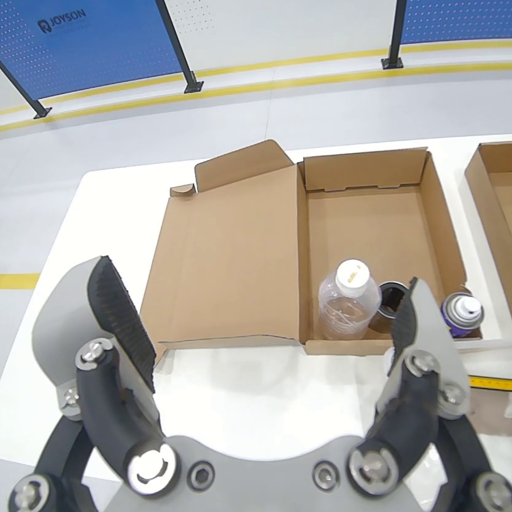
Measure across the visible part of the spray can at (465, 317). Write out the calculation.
True size ≈ 4.7 cm
Opposite edges: (454, 293), (472, 332)
Size in pixels = √((472 - 454)² + (332 - 293)²) = 43 px
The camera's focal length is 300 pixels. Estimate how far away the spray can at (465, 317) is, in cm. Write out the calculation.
Depth = focal length · true size / size in pixels = 300 · 4.7 / 43 = 32.8 cm
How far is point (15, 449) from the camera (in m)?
0.427
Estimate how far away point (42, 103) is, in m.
2.490
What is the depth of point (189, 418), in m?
0.411
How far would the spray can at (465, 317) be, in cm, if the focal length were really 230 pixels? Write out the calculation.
Depth = focal length · true size / size in pixels = 230 · 4.7 / 43 = 25.1 cm
